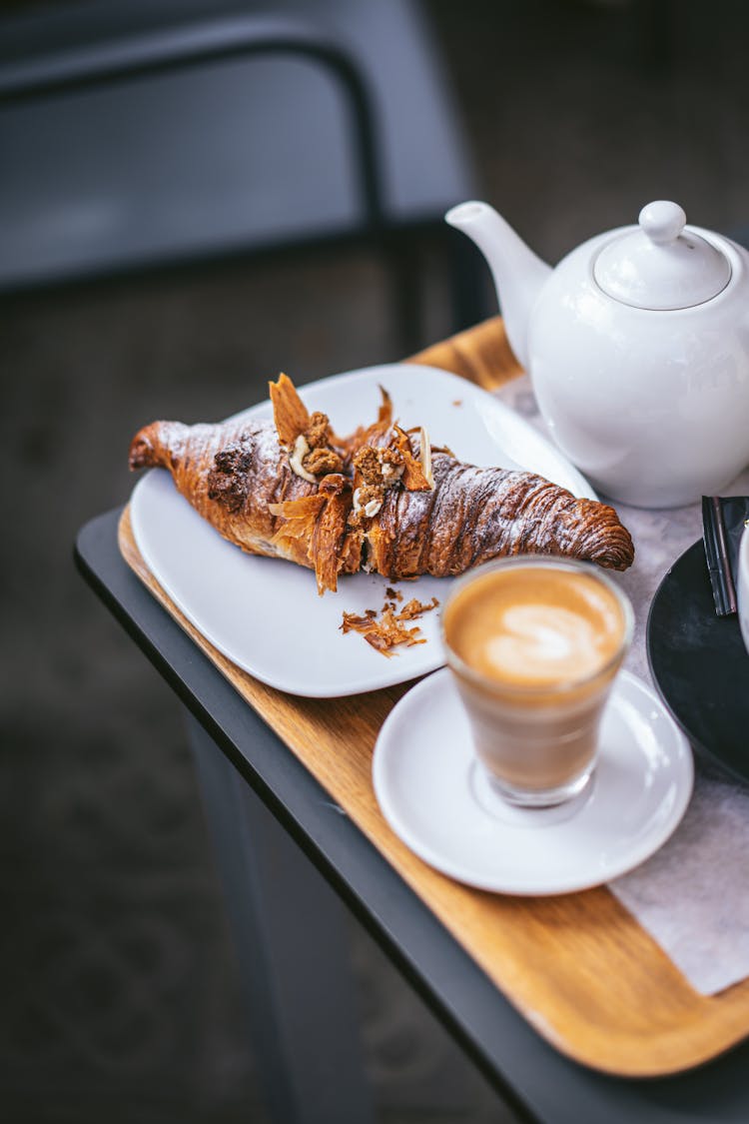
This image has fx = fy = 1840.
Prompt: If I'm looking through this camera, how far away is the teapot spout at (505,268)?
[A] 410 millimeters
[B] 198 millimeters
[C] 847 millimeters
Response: C

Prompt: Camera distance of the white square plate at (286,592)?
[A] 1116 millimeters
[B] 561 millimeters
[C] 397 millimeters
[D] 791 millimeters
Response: D

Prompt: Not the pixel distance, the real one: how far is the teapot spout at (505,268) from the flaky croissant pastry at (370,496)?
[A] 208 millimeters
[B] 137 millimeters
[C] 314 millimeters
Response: B

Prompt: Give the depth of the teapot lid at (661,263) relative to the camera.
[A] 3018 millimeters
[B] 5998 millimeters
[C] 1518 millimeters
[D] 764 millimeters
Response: D

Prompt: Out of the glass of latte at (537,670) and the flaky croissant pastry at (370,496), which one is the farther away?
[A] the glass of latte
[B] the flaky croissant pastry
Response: B

